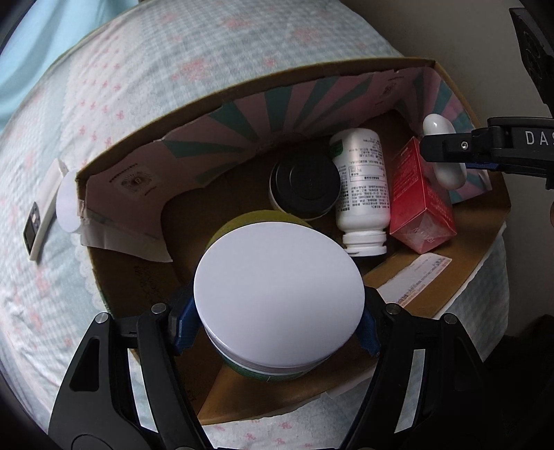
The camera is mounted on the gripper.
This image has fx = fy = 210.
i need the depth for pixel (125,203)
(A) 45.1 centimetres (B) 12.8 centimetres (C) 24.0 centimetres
B
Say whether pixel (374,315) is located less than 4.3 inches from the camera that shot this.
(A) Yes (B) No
A
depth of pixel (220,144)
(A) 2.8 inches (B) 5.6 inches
B
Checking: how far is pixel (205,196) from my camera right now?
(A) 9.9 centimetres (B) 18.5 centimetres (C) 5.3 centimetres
B
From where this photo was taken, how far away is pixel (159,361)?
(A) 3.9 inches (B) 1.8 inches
B
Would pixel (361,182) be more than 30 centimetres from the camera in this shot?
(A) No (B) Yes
A
